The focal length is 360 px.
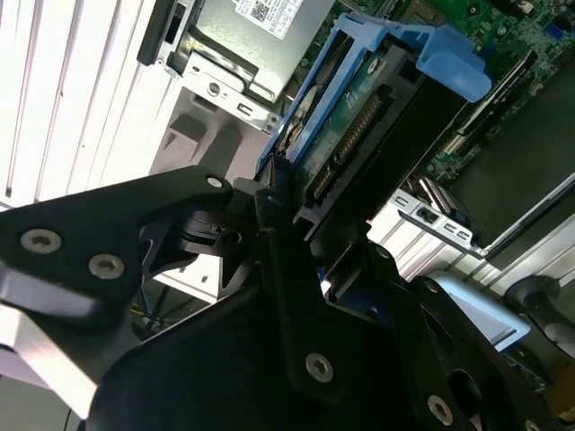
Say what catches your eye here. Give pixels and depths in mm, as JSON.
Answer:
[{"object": "disk", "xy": [360, 134], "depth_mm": 113}]

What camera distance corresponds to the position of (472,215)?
0.377m

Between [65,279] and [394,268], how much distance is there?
0.096m

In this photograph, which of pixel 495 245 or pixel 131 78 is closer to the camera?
pixel 495 245

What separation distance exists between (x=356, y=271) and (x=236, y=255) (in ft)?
0.133

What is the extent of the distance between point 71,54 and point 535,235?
0.525 meters

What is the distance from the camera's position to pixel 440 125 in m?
0.106

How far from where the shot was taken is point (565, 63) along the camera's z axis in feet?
1.226

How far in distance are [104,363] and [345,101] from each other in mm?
112

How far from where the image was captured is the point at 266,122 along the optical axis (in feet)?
0.892

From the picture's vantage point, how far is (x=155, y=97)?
0.437 meters

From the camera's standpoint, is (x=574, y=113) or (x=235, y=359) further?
(x=574, y=113)

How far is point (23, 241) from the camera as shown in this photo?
6.4 centimetres

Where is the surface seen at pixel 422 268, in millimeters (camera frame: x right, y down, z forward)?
(216, 87, 562)

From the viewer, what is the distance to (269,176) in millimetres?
146

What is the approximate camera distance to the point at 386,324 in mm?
90

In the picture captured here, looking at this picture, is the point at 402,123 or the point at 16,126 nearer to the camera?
the point at 402,123

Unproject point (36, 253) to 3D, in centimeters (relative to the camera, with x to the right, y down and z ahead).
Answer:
(-4.5, 0.7, 6.4)
